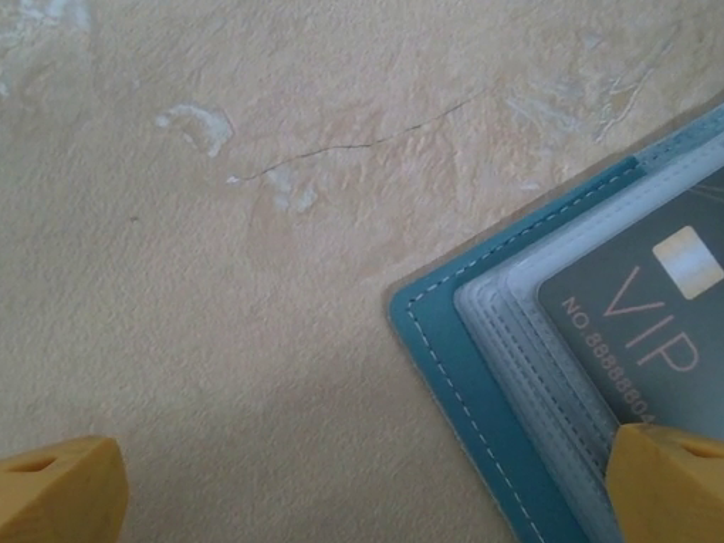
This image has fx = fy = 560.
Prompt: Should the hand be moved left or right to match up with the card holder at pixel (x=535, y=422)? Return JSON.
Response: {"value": "right"}

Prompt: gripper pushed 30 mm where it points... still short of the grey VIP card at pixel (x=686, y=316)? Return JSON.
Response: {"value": false}

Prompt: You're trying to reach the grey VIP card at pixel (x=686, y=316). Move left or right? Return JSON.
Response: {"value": "right"}

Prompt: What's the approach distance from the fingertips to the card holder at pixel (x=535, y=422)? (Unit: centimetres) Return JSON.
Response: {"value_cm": 0.6}

